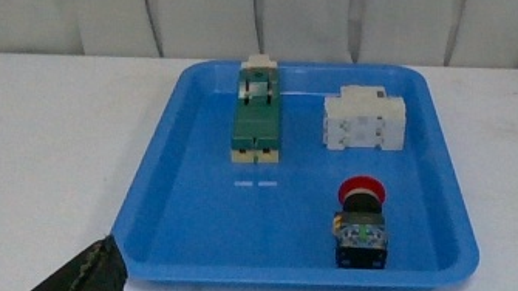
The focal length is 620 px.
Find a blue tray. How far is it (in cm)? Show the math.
Pixel: (206, 219)
Opposite edges: (138, 171), (454, 178)
Size in pixels = √((454 - 138)² + (178 - 171)²) = 316 px
Physical size ≈ 26.0 cm
Distance from the camera = focal length · physical size / size in pixels = 620 · 26.0 / 316 = 51.0 cm
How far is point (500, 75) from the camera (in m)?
0.738
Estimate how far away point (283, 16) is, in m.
0.714
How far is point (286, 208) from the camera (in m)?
0.516
